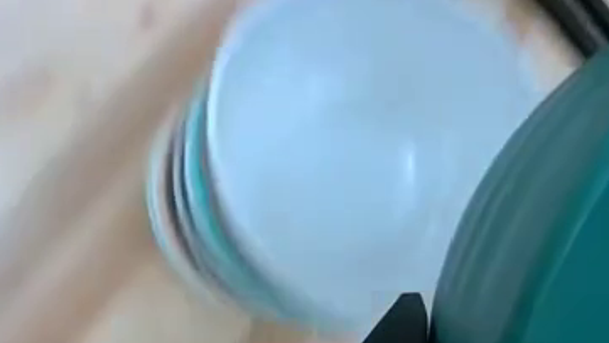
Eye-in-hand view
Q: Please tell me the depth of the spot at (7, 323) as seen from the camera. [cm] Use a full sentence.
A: The estimated depth of the spot at (7, 323) from the camera is 33.9 cm.
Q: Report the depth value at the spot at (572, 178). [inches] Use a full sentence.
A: The spot at (572, 178) appears at a camera distance of 2.8 in.
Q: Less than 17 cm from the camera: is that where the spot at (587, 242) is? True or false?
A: true
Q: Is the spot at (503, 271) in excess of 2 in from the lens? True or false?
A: true
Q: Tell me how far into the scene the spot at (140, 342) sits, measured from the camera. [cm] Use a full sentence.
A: The spot at (140, 342) is at a depth of 36.7 cm.
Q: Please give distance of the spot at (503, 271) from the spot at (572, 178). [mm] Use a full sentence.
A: A string stretched from the spot at (503, 271) to the spot at (572, 178) would measure 17 mm.
